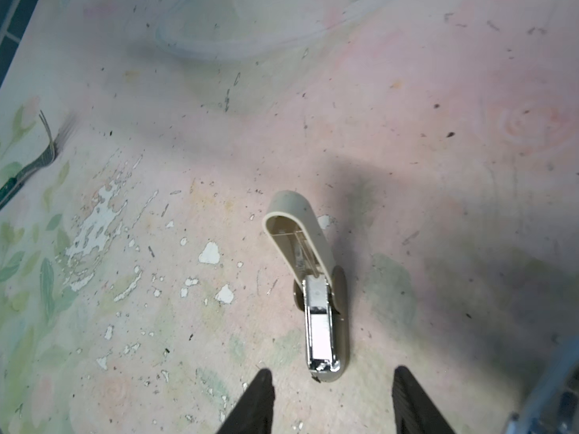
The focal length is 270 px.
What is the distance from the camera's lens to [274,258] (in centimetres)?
20.3

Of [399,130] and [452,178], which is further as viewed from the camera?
[399,130]

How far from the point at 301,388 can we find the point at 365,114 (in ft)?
0.607

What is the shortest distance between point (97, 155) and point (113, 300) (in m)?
0.154

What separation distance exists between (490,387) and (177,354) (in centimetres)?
22.2

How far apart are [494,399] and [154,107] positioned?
360 mm

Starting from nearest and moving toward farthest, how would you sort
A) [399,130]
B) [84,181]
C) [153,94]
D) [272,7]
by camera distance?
[399,130] → [272,7] → [153,94] → [84,181]

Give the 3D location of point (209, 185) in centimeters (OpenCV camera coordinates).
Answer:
(-6.7, -2.5, 24.7)

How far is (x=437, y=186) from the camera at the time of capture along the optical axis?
160mm

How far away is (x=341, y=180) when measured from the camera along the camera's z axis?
7.52 inches

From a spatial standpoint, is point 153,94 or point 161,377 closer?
point 161,377

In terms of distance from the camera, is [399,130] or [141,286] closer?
[399,130]

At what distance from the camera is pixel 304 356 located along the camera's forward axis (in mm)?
178

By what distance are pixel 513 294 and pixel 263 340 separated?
16.1 centimetres

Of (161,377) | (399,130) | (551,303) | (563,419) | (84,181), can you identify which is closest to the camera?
(563,419)

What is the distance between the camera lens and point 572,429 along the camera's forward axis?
3.84 inches

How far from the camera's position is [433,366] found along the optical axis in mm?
141

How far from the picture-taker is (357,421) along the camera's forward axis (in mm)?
155

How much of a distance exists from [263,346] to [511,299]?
0.527 ft

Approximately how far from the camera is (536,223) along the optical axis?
0.430 feet

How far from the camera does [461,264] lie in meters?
0.145

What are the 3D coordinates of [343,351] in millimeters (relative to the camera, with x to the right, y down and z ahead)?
(34, 78, 159)

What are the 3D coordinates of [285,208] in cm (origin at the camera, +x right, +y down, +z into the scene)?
(-0.1, -0.3, 12.8)
